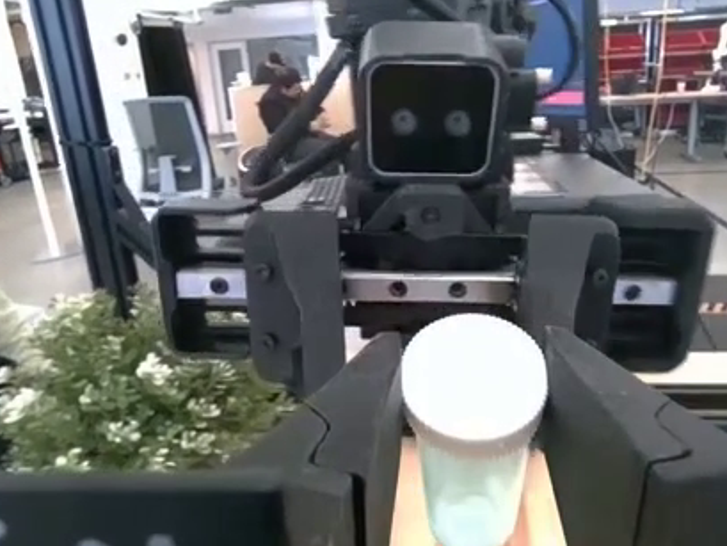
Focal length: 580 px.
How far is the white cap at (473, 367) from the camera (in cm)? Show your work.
Actual size ~ 2.6 cm
Opposite edges: (473, 313), (473, 450)
Apparent size = 450 - 313 = 137 px
Distance from the camera = focal length * actual size / apparent size = 580 * 2.6 / 137 = 11.0 cm
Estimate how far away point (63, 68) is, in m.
0.510
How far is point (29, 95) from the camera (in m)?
4.477
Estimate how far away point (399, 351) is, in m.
0.100
